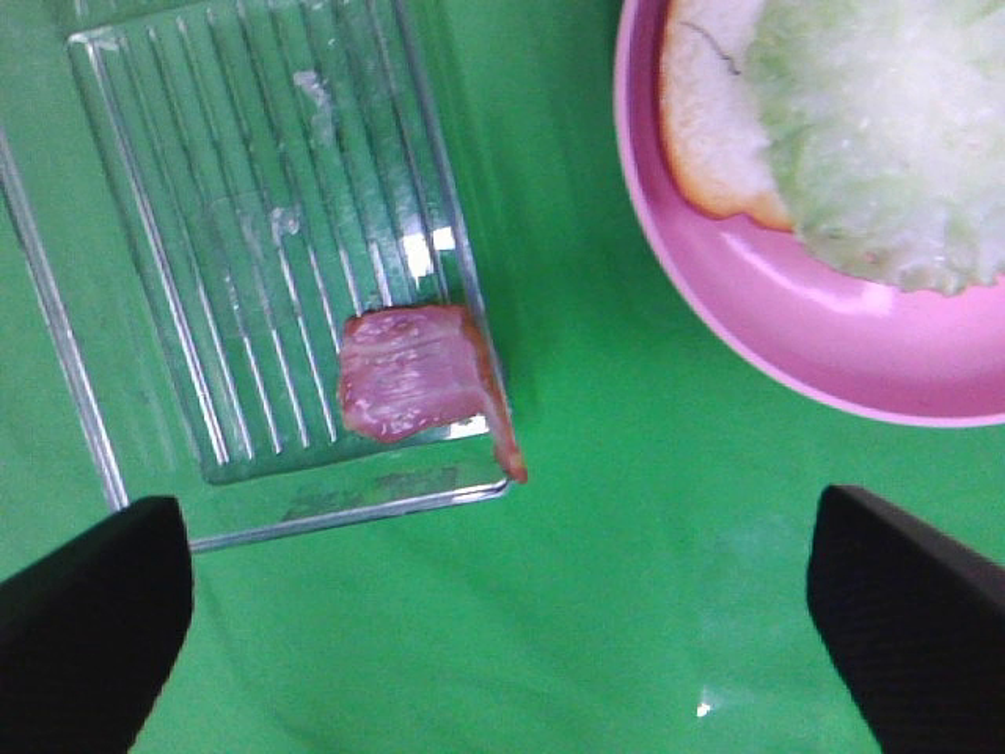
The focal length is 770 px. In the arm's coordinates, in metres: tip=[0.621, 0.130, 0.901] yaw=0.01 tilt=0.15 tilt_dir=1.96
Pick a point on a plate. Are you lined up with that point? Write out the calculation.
Plate: at (877, 352)
Going straight down, the gripper lands at: (516, 325)
Error right in the image ≈ 0.124 m
Error up in the image ≈ -0.002 m
Image right, in the arm's axes = (cos(yaw), sin(yaw)) = (cos(0.01), sin(0.01)) = (1.000, 0.010)
Image up, in the arm's axes = (-sin(yaw), cos(yaw)) = (-0.010, 1.000)
Move = error right * image right + error up * image up = 0.124 * (1.000, 0.010) + (-0.002) * (-0.010, 1.000) = (0.124, -0.001) m
New position = tip + move = (0.621, 0.130) + (0.124, -0.001) = (0.745, 0.129) m
Length of the move = sqrt(0.124^2 + (-0.001)^2) = 0.124 m
Lined up (within 0.02 m)? 0.124 >= 0.02, so no
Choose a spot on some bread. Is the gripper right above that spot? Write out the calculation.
Bread: at (713, 134)
Going straight down, the gripper lands at: (516, 325)
Error right in the image ≈ 0.061 m
Error up in the image ≈ 0.068 m
Image right, in the arm's axes = (cos(yaw), sin(yaw)) = (cos(0.01), sin(0.01)) = (1.000, 0.010)
Image up, in the arm's axes = (-sin(yaw), cos(yaw)) = (-0.010, 1.000)
Move = error right * image right + error up * image up = 0.061 * (1.000, 0.010) + 0.068 * (-0.010, 1.000) = (0.060, 0.069) m
New position = tip + move = (0.621, 0.130) + (0.060, 0.069) = (0.681, 0.199) m
Length of the move = sqrt(0.060^2 + 0.069^2) = 0.091 m
Lined up (within 0.02 m)? 0.091 >= 0.02, so no
